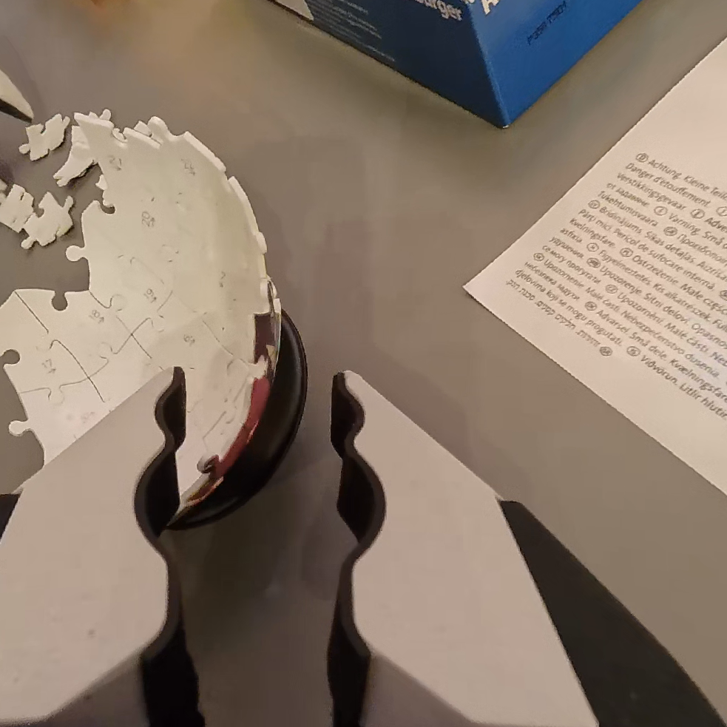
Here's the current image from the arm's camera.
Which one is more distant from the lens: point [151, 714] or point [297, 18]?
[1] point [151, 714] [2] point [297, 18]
2
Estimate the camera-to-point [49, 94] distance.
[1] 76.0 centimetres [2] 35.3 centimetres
2
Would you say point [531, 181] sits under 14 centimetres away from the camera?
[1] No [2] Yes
1
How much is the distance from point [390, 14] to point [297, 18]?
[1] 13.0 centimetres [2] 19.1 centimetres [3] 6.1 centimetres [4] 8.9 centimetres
4
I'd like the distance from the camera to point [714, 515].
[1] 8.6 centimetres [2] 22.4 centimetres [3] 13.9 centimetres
3
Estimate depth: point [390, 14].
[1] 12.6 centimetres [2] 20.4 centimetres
2
